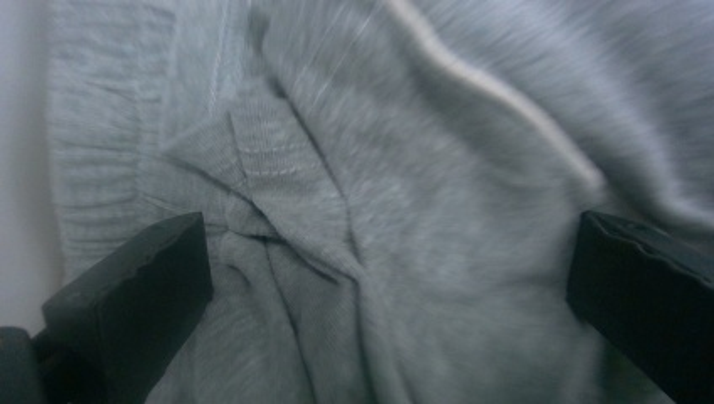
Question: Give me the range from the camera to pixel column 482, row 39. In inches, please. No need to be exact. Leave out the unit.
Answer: 4

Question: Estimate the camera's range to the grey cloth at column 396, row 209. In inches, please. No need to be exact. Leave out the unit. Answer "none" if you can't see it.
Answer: 4

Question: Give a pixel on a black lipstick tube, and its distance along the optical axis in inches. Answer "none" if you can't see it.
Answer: none

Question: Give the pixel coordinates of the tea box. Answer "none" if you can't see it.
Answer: none

